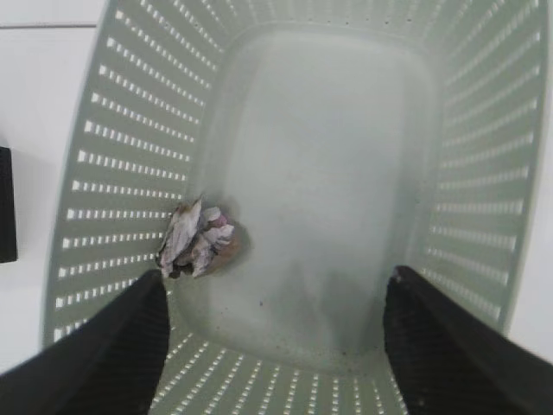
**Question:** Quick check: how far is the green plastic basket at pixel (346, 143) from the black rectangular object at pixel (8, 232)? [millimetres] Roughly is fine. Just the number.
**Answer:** 208

